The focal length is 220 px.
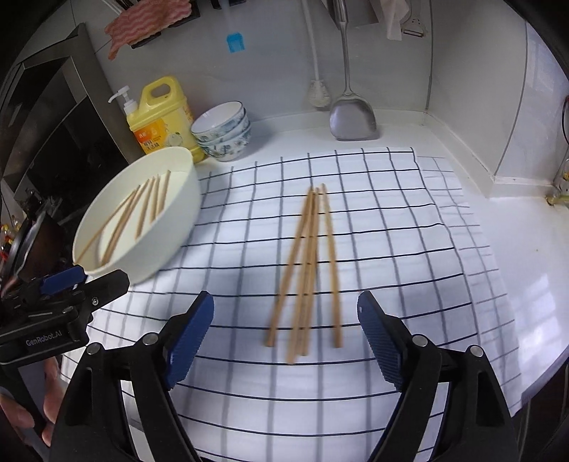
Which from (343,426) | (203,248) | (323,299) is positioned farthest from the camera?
(203,248)

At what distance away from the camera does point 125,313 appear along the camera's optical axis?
0.842 feet

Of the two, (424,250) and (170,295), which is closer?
(424,250)

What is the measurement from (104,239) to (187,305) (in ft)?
0.91

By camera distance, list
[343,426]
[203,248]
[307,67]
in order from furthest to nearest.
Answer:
[307,67] → [203,248] → [343,426]

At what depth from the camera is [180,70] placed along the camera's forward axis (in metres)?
0.32

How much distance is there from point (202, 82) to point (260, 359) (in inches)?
20.34

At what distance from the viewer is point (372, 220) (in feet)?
0.92

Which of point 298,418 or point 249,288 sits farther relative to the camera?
point 249,288

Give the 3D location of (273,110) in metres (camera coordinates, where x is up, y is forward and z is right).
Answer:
(0.298, 0.428, -0.027)

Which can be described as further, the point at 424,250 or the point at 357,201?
the point at 357,201

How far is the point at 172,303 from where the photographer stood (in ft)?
0.84

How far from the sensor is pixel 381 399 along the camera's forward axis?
0.16 metres

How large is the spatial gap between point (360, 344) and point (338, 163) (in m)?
0.28

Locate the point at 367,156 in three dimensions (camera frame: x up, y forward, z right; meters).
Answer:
(0.145, 0.333, 0.139)

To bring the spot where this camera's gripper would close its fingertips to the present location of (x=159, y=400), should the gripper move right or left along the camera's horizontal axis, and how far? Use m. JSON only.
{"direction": "left", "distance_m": 0.038}

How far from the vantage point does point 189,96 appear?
37.7 cm

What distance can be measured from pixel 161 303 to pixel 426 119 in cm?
66.4

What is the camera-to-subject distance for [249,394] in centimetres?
18.2

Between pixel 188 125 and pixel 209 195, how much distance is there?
172mm

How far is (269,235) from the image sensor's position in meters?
0.29

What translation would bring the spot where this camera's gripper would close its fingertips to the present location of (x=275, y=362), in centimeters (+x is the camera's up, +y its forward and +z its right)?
(-8.6, 7.2, -1.1)

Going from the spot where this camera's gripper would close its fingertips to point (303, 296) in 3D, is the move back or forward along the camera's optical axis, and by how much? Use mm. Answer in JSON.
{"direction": "forward", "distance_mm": 107}

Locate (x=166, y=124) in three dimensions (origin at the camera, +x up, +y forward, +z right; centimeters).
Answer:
(24.2, 35.0, -24.3)

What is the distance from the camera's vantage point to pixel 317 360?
196mm

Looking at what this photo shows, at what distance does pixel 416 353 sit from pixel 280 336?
174mm

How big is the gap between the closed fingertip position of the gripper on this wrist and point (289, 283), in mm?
121
